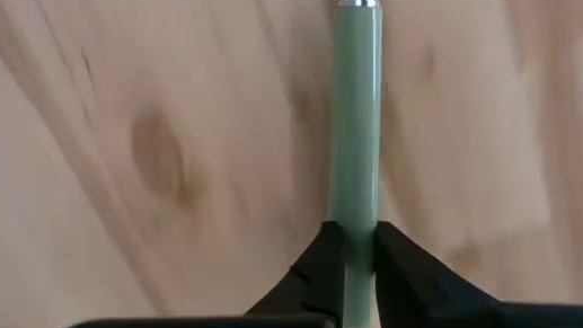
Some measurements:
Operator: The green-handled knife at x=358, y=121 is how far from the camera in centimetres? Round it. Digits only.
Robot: 8
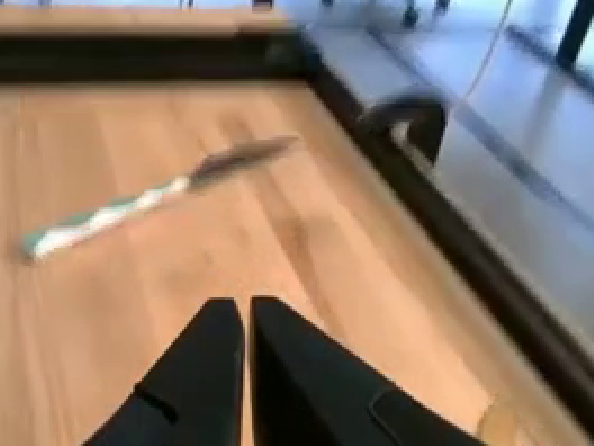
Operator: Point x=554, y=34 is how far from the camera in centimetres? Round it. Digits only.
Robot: 368
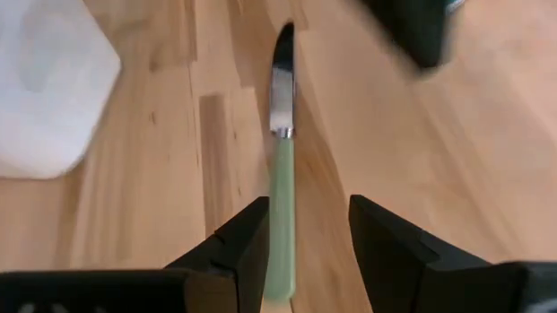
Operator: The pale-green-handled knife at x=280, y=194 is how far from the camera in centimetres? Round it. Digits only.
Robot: 18
